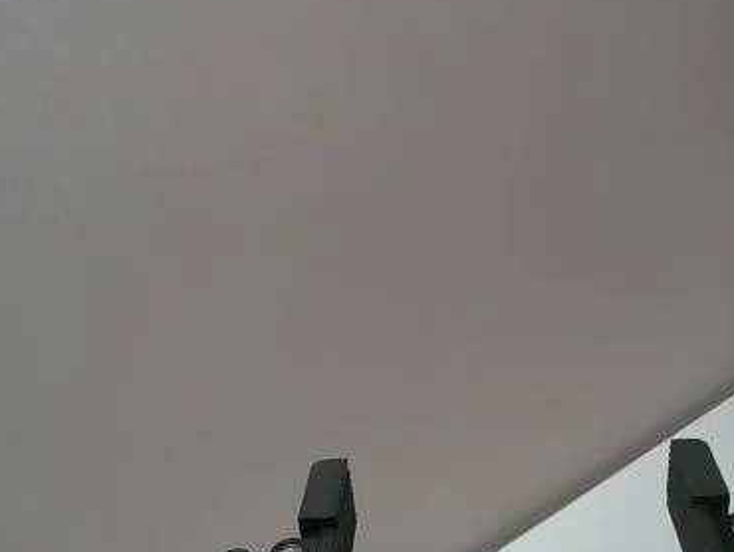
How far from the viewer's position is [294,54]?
1.049 ft

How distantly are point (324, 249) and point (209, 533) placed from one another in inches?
4.94

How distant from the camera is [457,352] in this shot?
0.373 metres

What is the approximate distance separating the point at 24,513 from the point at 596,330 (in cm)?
26.8

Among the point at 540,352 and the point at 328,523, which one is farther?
the point at 540,352

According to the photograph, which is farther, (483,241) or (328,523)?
(483,241)

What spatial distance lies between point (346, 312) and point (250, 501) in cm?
8.8

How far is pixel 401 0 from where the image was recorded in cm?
33.2

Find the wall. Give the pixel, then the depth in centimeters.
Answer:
[429, 46], 34.1 centimeters

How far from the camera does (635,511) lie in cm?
36.1

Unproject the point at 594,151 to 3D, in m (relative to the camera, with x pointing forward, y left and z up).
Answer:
(0.385, -0.116, 0.063)

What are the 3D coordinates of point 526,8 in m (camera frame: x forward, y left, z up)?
(0.356, -0.075, 0.126)

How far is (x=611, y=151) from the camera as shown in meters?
0.389

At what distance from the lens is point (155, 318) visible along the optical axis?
319 millimetres

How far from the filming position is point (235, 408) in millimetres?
337

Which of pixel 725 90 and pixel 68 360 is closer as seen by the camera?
pixel 68 360

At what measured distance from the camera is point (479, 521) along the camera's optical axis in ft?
1.287

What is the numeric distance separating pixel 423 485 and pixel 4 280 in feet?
0.656
